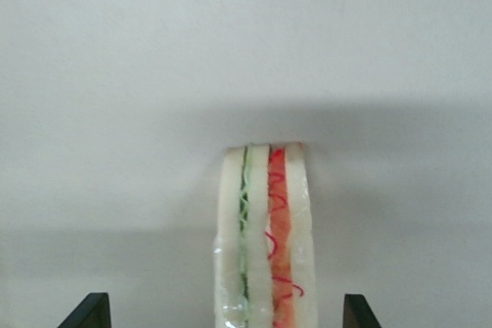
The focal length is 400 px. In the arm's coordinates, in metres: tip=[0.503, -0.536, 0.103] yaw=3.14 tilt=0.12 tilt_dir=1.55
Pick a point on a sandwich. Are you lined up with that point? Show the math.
Sandwich: pixel (267, 280)
Going straight down, the gripper lands at: (235, 253)
Offset right in the picture ~ 0.016 m
Offset up in the picture ~ -0.010 m
Picture right, in the arm's axes = (cos(yaw), sin(yaw)) = (cos(3.14), sin(3.14)) = (-1.000, 0.002)
Picture up, in the arm's axes = (-sin(yaw), cos(yaw)) = (-0.002, -1.000)
Move = offset right * picture right + offset up * picture up = 0.016 * (-1.000, 0.002) + (-0.010) * (-0.002, -1.000) = (-0.016, 0.010) m
Goal = tip + move = (0.503, -0.536) + (-0.016, 0.010) = (0.487, -0.526) m
Length of the move = sqrt((-0.016)**2 + 0.010**2) = 0.019 m
Lined up (within 0.02 m)? 0.019 < 0.02, so yes
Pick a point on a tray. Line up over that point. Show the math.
Tray: pixel (84, 75)
Going straight down, the gripper lands at: (235, 253)
Offset right in the picture ~ -0.087 m
Offset up in the picture ~ 0.088 m
Picture right, in the arm's axes = (cos(yaw), sin(yaw)) = (cos(3.14), sin(3.14)) = (-1.000, 0.002)
Picture up, in the arm's axes = (-sin(yaw), cos(yaw)) = (-0.002, -1.000)
Move = offset right * picture right + offset up * picture up = -0.087 * (-1.000, 0.002) + 0.088 * (-0.002, -1.000) = (0.087, -0.088) m
Goal = tip + move = (0.503, -0.536) + (0.087, -0.088) = (0.590, -0.624) m
Length of the move = sqrt(0.087**2 + (-0.088)**2) = 0.124 m
Lined up to begin with (within 0.02 m)? 0.124 >= 0.02, so no
